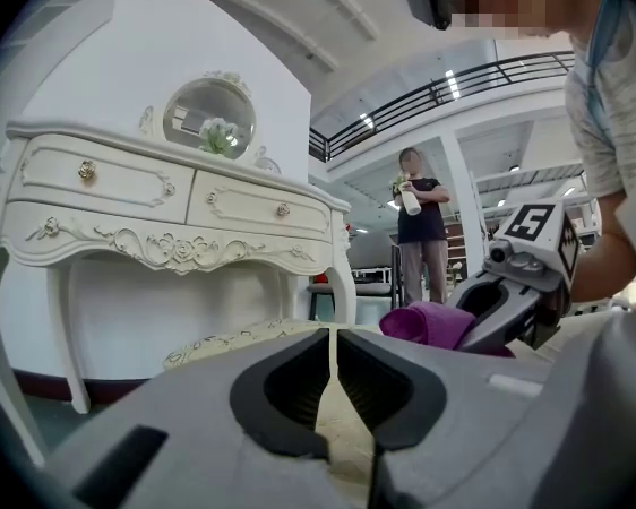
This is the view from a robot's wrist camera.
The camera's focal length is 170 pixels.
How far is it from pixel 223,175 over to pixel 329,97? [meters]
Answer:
3.83 m
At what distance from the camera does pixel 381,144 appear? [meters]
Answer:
2.47 m
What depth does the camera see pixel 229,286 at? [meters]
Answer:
0.71 m
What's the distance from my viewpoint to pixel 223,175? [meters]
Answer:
0.33 m
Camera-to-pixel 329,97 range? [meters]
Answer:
2.69 m
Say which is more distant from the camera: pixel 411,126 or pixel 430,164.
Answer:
pixel 430,164
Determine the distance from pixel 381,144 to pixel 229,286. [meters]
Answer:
3.06 m
